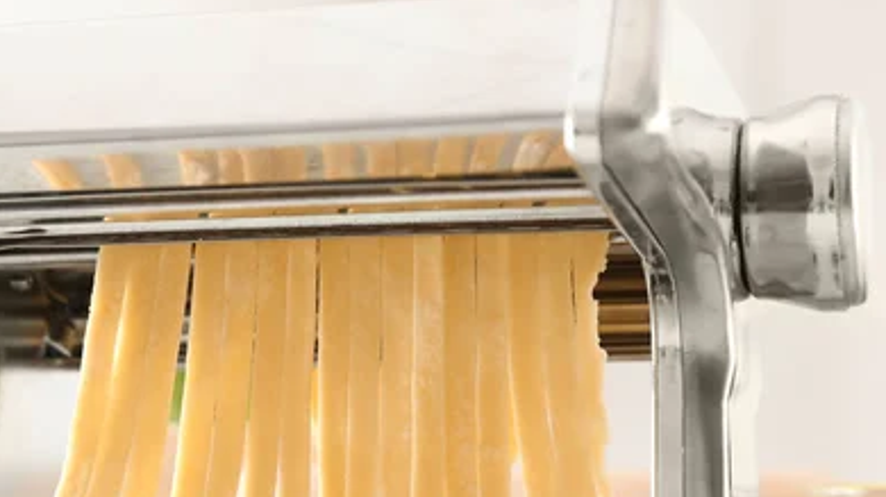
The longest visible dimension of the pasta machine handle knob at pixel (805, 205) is 4.4 cm.
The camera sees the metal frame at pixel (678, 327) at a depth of 54.4 cm.
